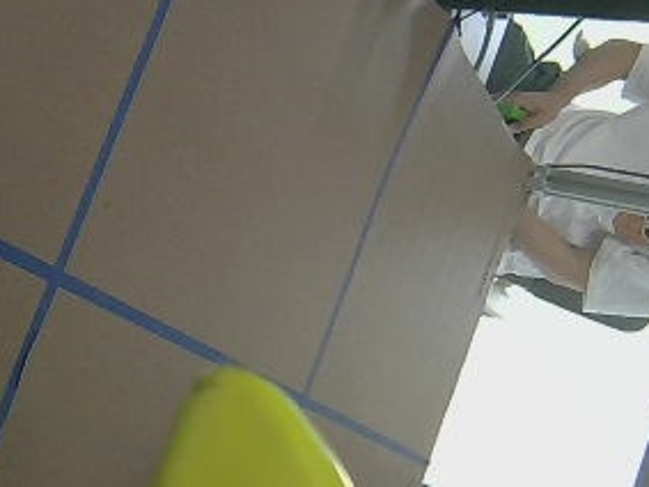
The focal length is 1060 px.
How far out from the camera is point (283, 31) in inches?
32.78

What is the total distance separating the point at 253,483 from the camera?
158 mm

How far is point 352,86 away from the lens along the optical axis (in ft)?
3.120

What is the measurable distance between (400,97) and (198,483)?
0.903 m

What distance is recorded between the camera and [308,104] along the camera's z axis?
2.922 ft

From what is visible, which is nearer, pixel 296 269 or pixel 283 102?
pixel 283 102

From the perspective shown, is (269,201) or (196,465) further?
(269,201)

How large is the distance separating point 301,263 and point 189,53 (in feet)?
0.886

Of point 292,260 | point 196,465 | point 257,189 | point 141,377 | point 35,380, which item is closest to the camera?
point 196,465

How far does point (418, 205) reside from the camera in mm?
1138

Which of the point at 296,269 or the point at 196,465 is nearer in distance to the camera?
the point at 196,465

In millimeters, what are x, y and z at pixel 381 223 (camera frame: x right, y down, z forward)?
(55, -19, 1070)

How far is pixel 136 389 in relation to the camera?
769 mm

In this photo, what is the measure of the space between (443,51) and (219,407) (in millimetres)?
965

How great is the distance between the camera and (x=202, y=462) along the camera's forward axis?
16.1cm

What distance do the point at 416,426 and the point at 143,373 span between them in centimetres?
58.5

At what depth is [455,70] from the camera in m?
1.135

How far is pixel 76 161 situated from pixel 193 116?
124 millimetres

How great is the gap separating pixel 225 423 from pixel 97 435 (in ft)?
1.963

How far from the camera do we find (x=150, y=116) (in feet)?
2.331

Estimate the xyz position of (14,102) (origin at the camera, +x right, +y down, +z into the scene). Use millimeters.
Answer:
(-177, -82, 597)

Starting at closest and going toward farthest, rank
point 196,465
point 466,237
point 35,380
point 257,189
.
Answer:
1. point 196,465
2. point 35,380
3. point 257,189
4. point 466,237

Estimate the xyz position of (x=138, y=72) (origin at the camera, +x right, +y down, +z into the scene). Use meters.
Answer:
(-0.121, -0.112, 0.690)
